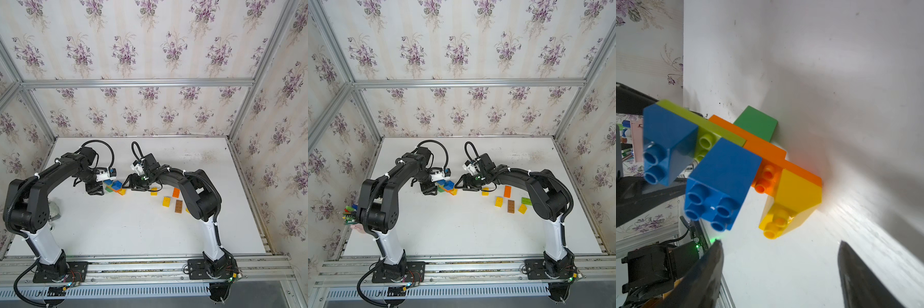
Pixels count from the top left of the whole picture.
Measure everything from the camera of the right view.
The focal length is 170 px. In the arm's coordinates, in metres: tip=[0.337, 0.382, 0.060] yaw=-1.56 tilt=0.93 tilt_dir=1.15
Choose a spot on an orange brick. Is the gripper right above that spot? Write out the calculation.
Orange brick: pixel (763, 149)
Going straight down, the gripper lands at: (833, 220)
Error right in the picture ≈ -0.033 m
Error up in the picture ≈ 0.049 m
Picture right, in the arm's axes = (cos(yaw), sin(yaw)) = (cos(-1.56), sin(-1.56)) = (0.011, -1.000)
Picture up, in the arm's axes = (-sin(yaw), cos(yaw)) = (1.000, 0.011)
Move = error right × picture right + error up × picture up = -0.033 × (0.011, -1.000) + 0.049 × (1.000, 0.011) = (0.049, 0.034) m
Target = tip + move = (0.337, 0.382) + (0.049, 0.034) = (0.386, 0.416) m
Length of the move = √(0.049² + 0.034²) = 0.060 m
Lined up (within 0.02 m)? 0.060 ≥ 0.02, so no
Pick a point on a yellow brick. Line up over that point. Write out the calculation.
Yellow brick: pixel (798, 192)
Going straight down, the gripper lands at: (833, 220)
Error right in the picture ≈ -0.007 m
Error up in the picture ≈ 0.025 m
Picture right, in the arm's axes = (cos(yaw), sin(yaw)) = (cos(-1.56), sin(-1.56)) = (0.011, -1.000)
Picture up, in the arm's axes = (-sin(yaw), cos(yaw)) = (1.000, 0.011)
Move = error right × picture right + error up × picture up = -0.007 × (0.011, -1.000) + 0.025 × (1.000, 0.011) = (0.025, 0.007) m
Target = tip + move = (0.337, 0.382) + (0.025, 0.007) = (0.362, 0.389) m
Length of the move = √(0.025² + 0.007²) = 0.026 m
Lined up before moving (within 0.02 m)? 0.026 ≥ 0.02, so no
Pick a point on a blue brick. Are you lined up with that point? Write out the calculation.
Blue brick: pixel (668, 141)
Going straight down, the gripper lands at: (833, 220)
Error right in the picture ≈ -0.052 m
Error up in the picture ≈ 0.056 m
Picture right, in the arm's axes = (cos(yaw), sin(yaw)) = (cos(-1.56), sin(-1.56)) = (0.011, -1.000)
Picture up, in the arm's axes = (-sin(yaw), cos(yaw)) = (1.000, 0.011)
Move = error right × picture right + error up × picture up = -0.052 × (0.011, -1.000) + 0.056 × (1.000, 0.011) = (0.055, 0.053) m
Target = tip + move = (0.337, 0.382) + (0.055, 0.053) = (0.392, 0.435) m
Length of the move = √(0.055² + 0.053²) = 0.076 m
Lined up (within 0.02 m)? 0.076 ≥ 0.02, so no
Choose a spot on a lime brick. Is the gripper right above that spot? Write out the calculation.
Lime brick: pixel (705, 133)
Going straight down, the gripper lands at: (833, 220)
Error right in the picture ≈ -0.056 m
Error up in the picture ≈ 0.060 m
Picture right, in the arm's axes = (cos(yaw), sin(yaw)) = (cos(-1.56), sin(-1.56)) = (0.011, -1.000)
Picture up, in the arm's axes = (-sin(yaw), cos(yaw)) = (1.000, 0.011)
Move = error right × picture right + error up × picture up = -0.056 × (0.011, -1.000) + 0.060 × (1.000, 0.011) = (0.059, 0.057) m
Target = tip + move = (0.337, 0.382) + (0.059, 0.057) = (0.396, 0.439) m
Length of the move = √(0.059² + 0.057²) = 0.082 m
Lined up (within 0.02 m)? 0.082 ≥ 0.02, so no
